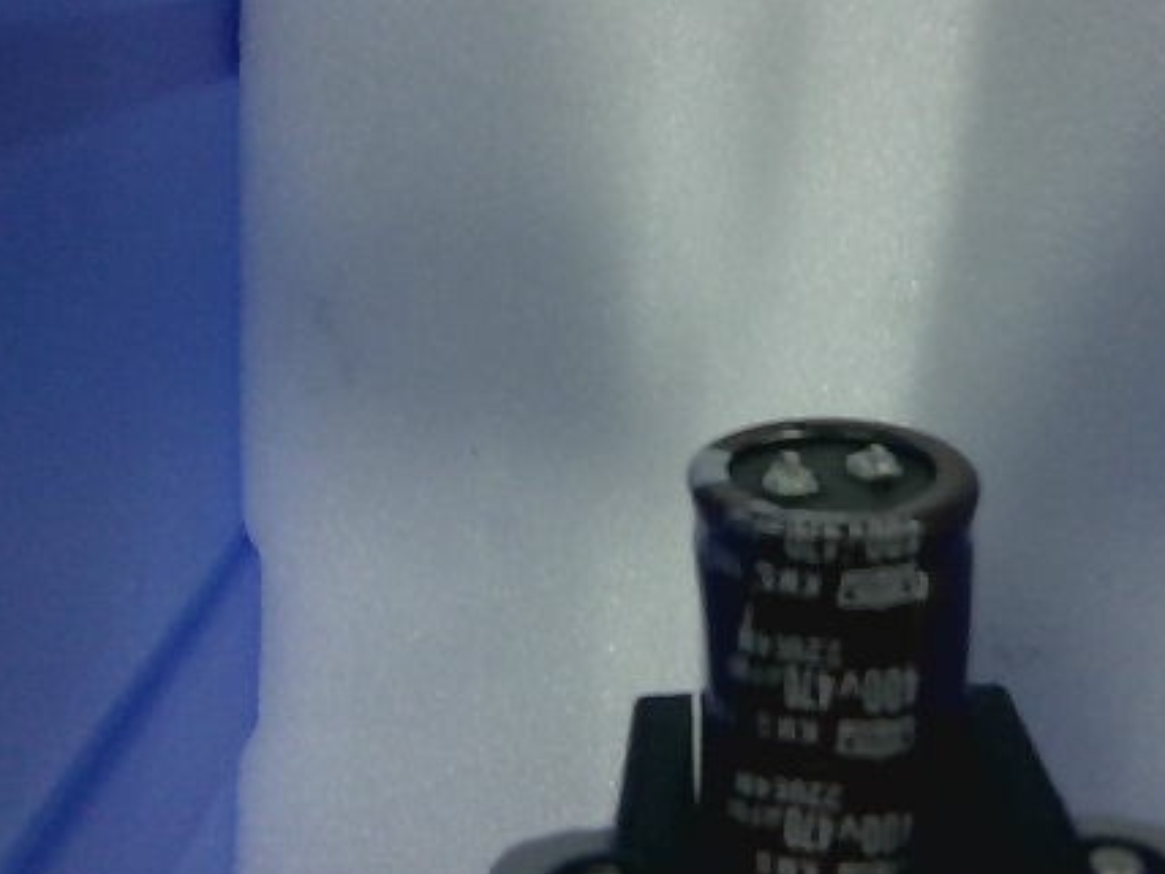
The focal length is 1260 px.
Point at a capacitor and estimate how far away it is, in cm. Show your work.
Pixel: (831, 521)
Edge pixels: (706, 687), (962, 687)
Apparent size = 962 - 706 = 256 px
Physical size ≈ 2.6 cm
Distance from the camera = focal length · physical size / apparent size = 1260 · 2.6 / 256 = 12.8 cm
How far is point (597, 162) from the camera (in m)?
0.20
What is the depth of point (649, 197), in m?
0.20
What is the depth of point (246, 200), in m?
0.20
